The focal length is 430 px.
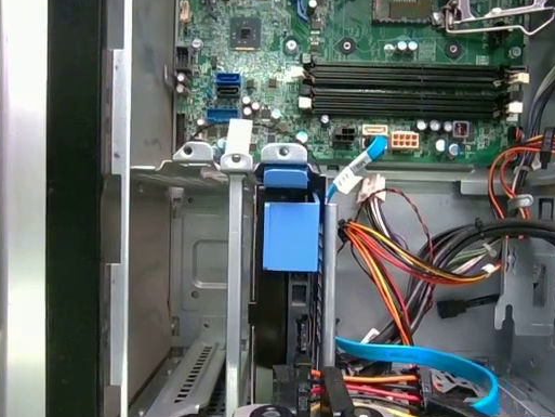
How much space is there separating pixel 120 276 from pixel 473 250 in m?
0.235

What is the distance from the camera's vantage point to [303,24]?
30.1 cm

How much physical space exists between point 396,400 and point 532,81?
26.0 centimetres

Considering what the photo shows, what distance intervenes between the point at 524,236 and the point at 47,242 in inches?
10.03

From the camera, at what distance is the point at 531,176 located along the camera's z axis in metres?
0.280

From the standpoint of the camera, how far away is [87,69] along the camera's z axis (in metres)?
0.147

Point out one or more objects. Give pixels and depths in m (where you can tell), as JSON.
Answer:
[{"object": "flat blue cable", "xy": [421, 361]}, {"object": "disk", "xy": [290, 238], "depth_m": 0.162}]

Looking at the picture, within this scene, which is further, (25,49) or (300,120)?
(25,49)

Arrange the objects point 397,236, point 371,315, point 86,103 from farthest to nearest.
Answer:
point 371,315
point 397,236
point 86,103

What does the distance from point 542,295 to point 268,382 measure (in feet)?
0.625

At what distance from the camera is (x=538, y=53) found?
0.309m

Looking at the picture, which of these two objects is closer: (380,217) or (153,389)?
(153,389)

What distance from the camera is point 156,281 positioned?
0.275 meters

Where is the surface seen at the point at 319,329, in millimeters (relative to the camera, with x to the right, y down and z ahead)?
(17, 49, 172)

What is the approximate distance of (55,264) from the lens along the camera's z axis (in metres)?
0.146

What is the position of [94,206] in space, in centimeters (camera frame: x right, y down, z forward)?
(-6.3, -0.1, 14.7)

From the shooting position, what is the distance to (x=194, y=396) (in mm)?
213

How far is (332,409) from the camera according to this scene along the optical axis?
0.118m
